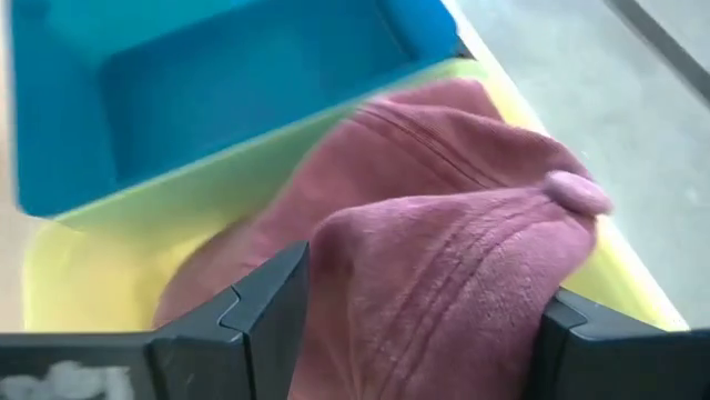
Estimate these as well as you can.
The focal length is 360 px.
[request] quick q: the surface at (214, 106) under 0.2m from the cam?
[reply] no
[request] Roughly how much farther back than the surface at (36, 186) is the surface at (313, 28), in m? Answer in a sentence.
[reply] The difference in camera distance, the surface at (313, 28) minus the surface at (36, 186), is 0.102m.
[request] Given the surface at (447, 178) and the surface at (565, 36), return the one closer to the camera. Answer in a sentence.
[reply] Of the surface at (565, 36) and the surface at (447, 178), the one nearer the lens is the surface at (447, 178).
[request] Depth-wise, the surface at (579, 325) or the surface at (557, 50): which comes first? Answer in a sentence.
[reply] Comparing the surface at (579, 325) with the surface at (557, 50), the nearer to the camera is the surface at (579, 325).
